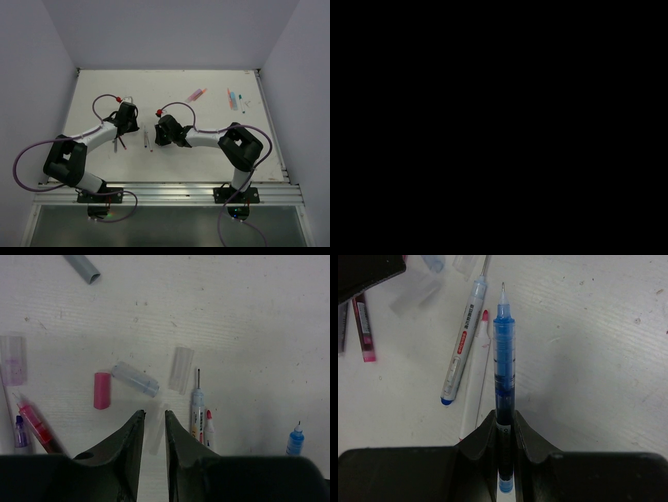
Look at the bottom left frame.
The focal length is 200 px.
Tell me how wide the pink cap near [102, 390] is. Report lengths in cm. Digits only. 1.4
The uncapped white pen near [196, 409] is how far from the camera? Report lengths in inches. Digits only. 7.4
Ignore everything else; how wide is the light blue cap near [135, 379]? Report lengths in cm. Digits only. 1.6
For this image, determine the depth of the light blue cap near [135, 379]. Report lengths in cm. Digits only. 17.9
